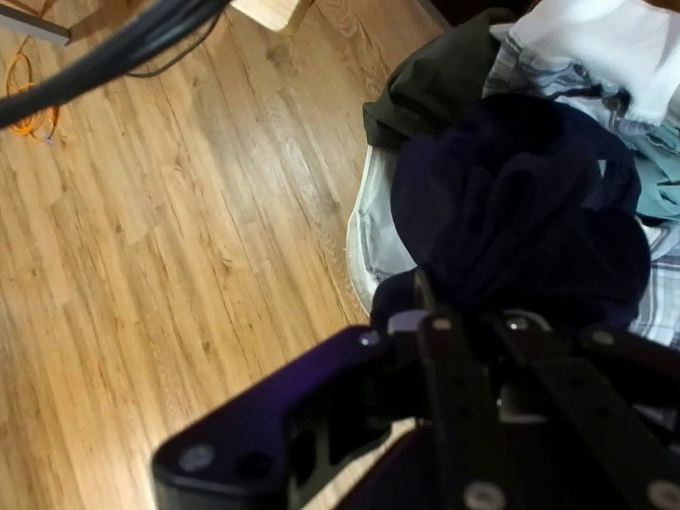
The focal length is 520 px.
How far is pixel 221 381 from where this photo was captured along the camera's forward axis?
5.091 feet

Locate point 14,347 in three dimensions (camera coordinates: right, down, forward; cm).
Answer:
(-127.0, 36.2, 208.3)

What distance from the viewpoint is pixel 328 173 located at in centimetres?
136.3

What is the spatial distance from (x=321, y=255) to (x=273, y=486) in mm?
1290

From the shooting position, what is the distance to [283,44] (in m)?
1.430

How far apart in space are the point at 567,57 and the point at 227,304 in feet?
4.310

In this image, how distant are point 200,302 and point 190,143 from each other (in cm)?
48.8

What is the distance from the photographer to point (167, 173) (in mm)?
1658

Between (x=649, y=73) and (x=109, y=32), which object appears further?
(x=109, y=32)

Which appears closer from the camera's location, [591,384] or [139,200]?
[591,384]

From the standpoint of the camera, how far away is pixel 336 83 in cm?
134.9

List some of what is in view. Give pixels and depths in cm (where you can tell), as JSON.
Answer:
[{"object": "bag", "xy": [366, 234], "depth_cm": 47.6}, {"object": "dark green cloth", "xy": [442, 78], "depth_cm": 43.2}, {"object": "vest", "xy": [520, 212]}]

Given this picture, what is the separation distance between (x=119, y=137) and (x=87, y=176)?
20.8cm

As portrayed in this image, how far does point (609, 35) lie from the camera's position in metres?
0.330

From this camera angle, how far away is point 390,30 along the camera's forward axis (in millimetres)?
1272

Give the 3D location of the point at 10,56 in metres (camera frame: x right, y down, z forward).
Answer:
(-1.282, -0.774, 2.079)

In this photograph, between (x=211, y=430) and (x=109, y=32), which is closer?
(x=211, y=430)

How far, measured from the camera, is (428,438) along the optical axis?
0.086 m
